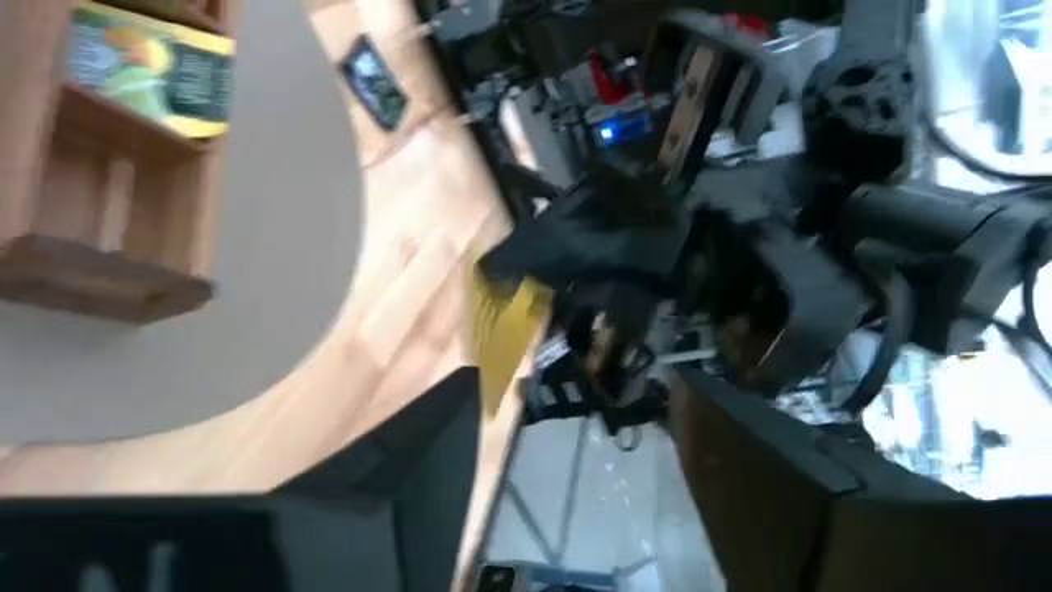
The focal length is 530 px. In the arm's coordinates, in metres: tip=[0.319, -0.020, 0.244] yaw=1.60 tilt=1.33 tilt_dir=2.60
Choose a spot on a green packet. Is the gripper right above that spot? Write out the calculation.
Green packet: pixel (152, 63)
Where the gripper would land: left of the picture
Gap right in the picture ≈ -0.039 m (as if seen from straight overhead; perspective puts the point's pixel right of the landing spot)
Gap up in the picture ≈ 0.197 m
Picture right, in the arm's axes = (cos(yaw), sin(yaw)) = (cos(1.60), sin(1.60)) = (-0.029, 1.000)
Picture up, in the arm's axes = (-sin(yaw), cos(yaw)) = (-1.000, -0.029)
Move = gap right * picture right + gap up * picture up = -0.039 * (-0.029, 1.000) + 0.197 * (-1.000, -0.029) = (-0.196, -0.045) m
New position = tip + move = (0.319, -0.020) + (-0.196, -0.045) = (0.123, -0.065) m
Length of the move = sqrt((-0.196)^2 + (-0.045)^2) = 0.201 m
Lined up (within 0.02 m)? 0.201 >= 0.02, so no
